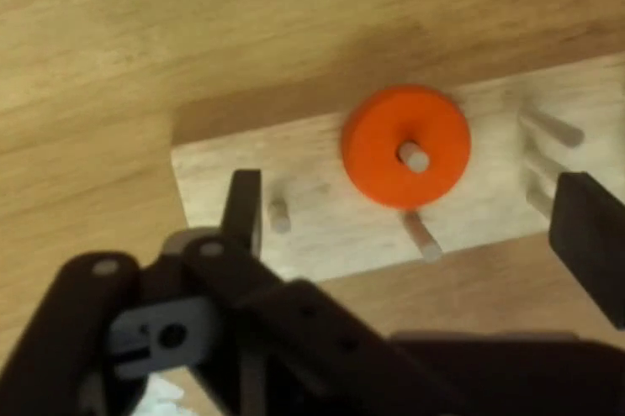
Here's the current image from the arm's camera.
Prompt: Check this for me: is the orange disc wider than 0.09 meters?
Response: no

Prompt: To place the wooden board at column 344, row 239 at the orange disc, would a person move it down or up in the picture?
Response: up

Prompt: which way must the orange disc travel sideways to end up centred in the photo?
Response: left

